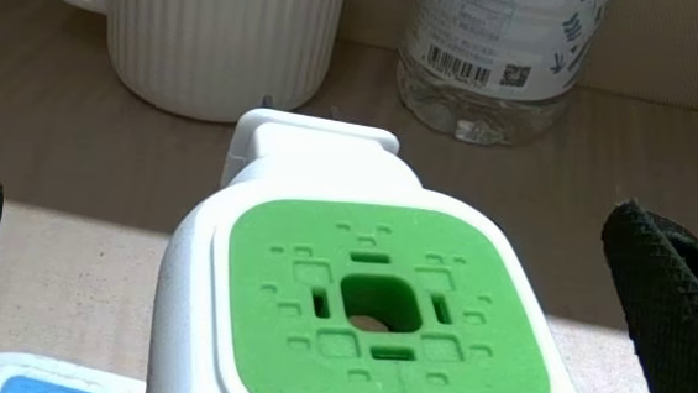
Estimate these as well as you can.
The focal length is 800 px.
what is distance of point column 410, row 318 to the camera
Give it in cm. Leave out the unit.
9.1
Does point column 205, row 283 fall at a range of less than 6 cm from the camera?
no
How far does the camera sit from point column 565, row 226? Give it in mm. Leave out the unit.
283
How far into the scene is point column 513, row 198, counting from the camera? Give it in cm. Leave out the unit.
29.1
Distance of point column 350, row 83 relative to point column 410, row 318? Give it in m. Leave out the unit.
0.247
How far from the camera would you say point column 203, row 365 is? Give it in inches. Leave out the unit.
3.1
